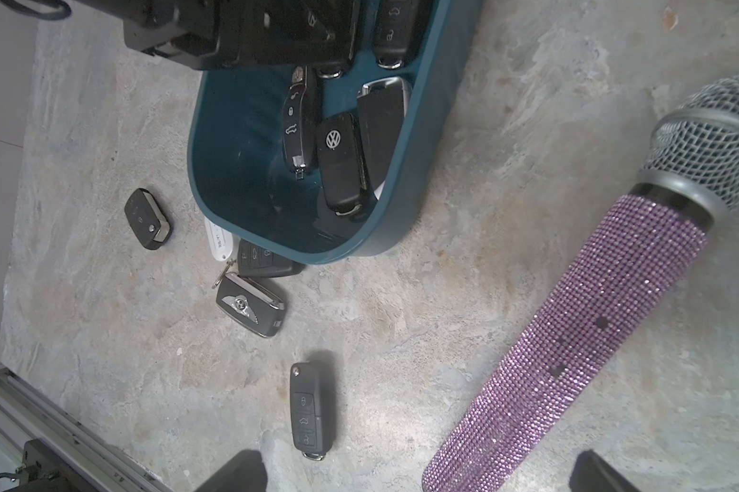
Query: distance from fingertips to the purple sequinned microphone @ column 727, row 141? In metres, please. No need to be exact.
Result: 0.16
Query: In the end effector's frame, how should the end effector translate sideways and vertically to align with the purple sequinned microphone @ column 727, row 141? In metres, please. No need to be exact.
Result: right by 0.12, then up by 0.08
